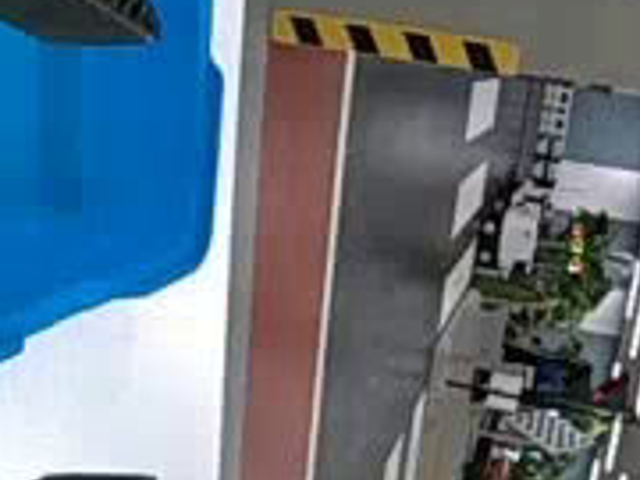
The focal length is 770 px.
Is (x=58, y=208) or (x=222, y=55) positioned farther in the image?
(x=222, y=55)

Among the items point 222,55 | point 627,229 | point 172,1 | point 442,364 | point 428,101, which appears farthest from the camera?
point 627,229

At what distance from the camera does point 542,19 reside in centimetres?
222.5

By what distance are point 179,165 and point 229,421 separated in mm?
2343

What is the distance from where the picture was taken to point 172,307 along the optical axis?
62.0cm

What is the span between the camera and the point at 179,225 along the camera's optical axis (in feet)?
1.537

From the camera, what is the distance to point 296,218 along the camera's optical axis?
10.434 ft

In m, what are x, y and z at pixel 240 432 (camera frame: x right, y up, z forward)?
(-0.277, -0.689, 2.810)

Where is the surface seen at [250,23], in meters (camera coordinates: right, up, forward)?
(-0.198, 0.650, 2.377)

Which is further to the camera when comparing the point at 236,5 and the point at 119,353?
the point at 236,5

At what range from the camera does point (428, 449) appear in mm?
7700

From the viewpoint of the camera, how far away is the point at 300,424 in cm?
363.3

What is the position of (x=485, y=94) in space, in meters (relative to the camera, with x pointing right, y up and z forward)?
(1.702, 1.499, 7.778)

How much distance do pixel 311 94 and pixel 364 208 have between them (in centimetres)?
101.9

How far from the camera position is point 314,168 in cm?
330.9

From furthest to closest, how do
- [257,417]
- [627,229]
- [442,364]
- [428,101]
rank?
[627,229] → [442,364] → [428,101] → [257,417]

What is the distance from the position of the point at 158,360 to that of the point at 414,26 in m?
1.943

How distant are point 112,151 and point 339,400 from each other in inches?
151.10

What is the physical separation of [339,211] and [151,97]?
3.184m

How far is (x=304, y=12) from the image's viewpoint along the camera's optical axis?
247.0cm

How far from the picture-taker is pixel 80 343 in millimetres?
515

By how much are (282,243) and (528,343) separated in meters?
9.182
